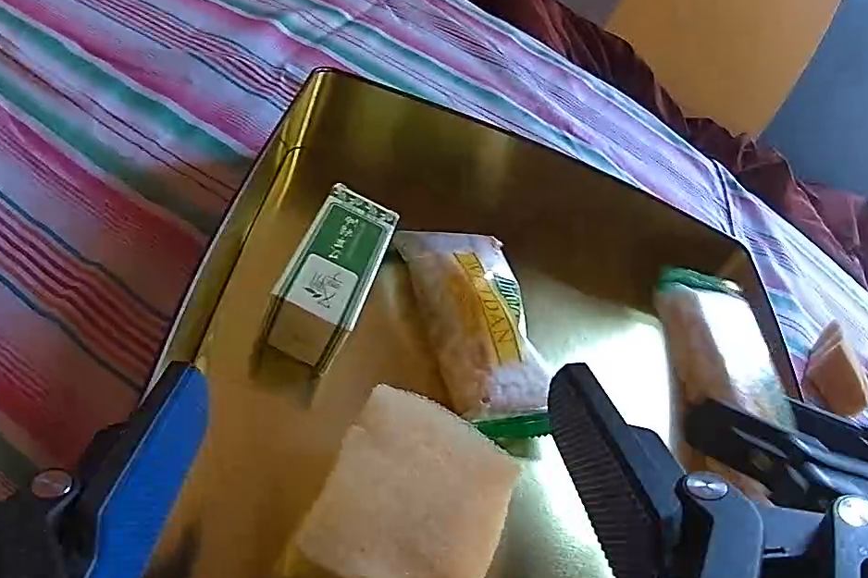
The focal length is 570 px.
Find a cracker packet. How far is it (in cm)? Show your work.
Pixel: (473, 318)
Edges: (425, 339), (521, 302)
Size in pixels = sqrt((521 - 425)^2 + (339 - 302)^2) = 103 px
Real size ≈ 4.4 cm
Distance from the camera = focal length * real size / size in pixels = 570 * 4.4 / 103 = 24.3 cm
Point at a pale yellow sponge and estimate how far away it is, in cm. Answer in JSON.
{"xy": [403, 522], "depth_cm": 14.0}
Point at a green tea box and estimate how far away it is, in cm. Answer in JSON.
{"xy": [329, 276], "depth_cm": 20.6}
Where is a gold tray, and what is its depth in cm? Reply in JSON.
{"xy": [575, 179], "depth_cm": 28.9}
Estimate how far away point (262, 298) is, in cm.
22.9
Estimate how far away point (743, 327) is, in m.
0.184
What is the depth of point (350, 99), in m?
0.277
